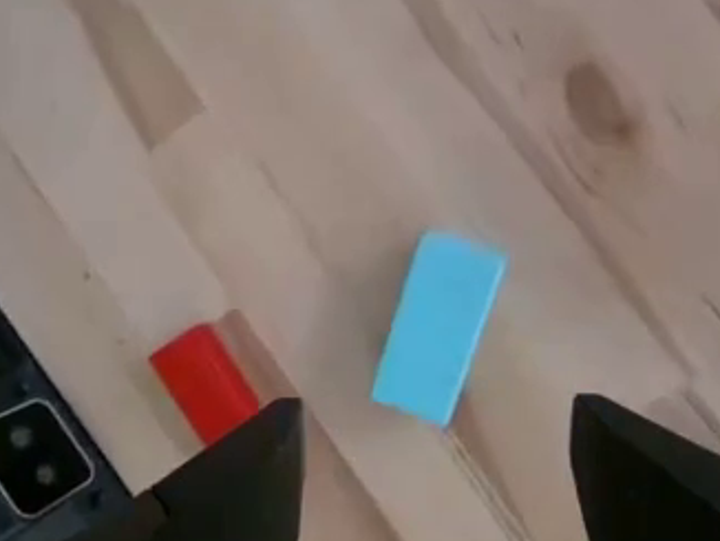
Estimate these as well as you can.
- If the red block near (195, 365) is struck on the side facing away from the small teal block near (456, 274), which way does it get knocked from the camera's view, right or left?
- right
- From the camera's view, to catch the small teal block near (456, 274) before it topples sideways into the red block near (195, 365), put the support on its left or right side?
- left
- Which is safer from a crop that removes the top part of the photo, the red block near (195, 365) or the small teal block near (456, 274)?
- the red block
